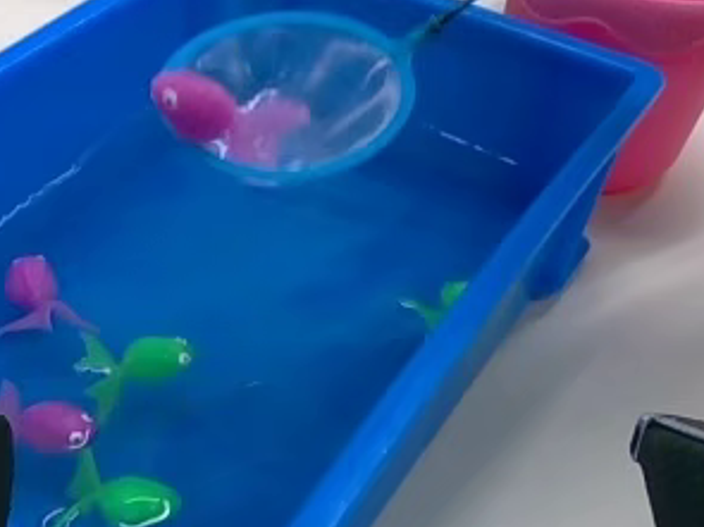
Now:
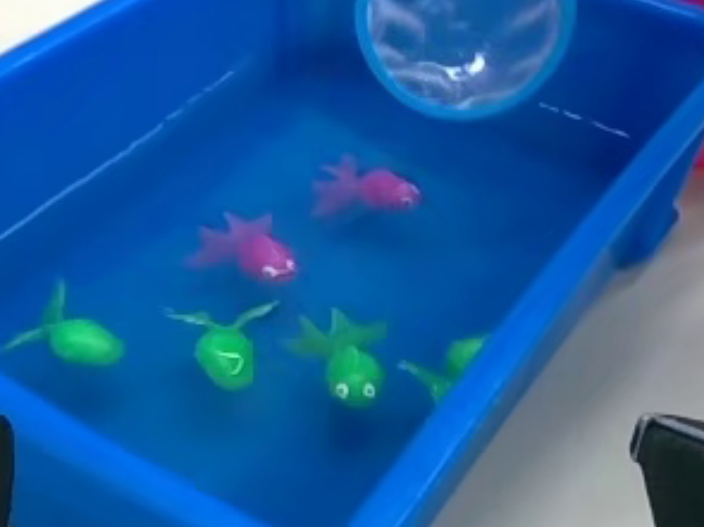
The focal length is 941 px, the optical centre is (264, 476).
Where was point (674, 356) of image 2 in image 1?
[583, 389]
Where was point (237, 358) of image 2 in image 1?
moved
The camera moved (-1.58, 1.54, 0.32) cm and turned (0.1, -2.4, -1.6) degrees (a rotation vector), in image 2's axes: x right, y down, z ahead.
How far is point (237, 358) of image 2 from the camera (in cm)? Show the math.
In image 1: it moved, so can't triangulate
Depth: about 29.0 cm
